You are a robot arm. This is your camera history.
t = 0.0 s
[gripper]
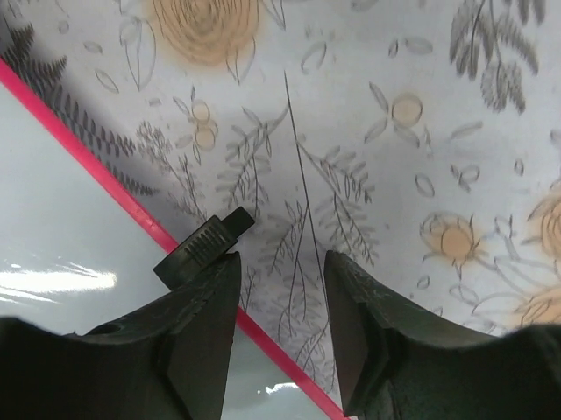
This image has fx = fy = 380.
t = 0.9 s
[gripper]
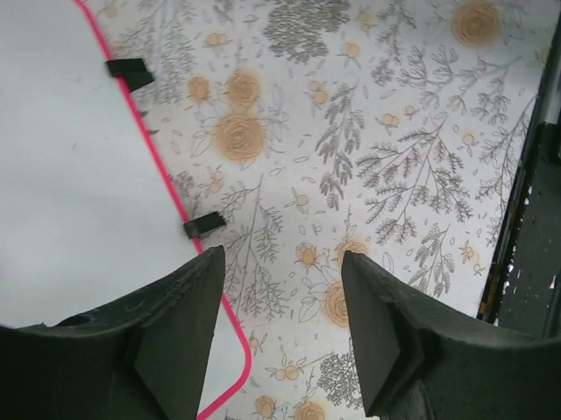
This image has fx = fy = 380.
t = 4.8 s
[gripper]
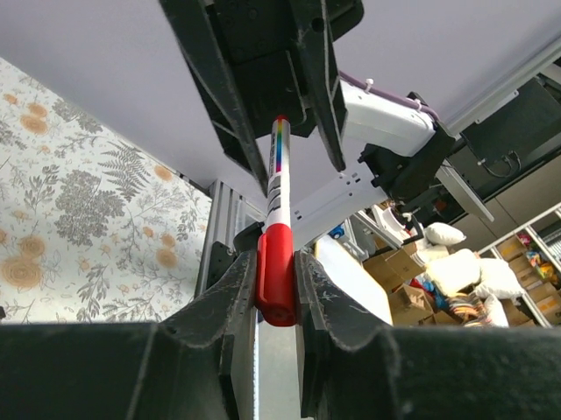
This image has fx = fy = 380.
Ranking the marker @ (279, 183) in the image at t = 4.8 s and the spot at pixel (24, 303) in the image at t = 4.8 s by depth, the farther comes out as the spot at pixel (24, 303) in the image at t = 4.8 s.
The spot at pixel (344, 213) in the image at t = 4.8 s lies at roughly 57.5 centimeters from the camera.
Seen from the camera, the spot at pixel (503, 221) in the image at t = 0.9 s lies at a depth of 31.2 centimeters.
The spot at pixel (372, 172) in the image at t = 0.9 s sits 32.0 centimeters from the camera.
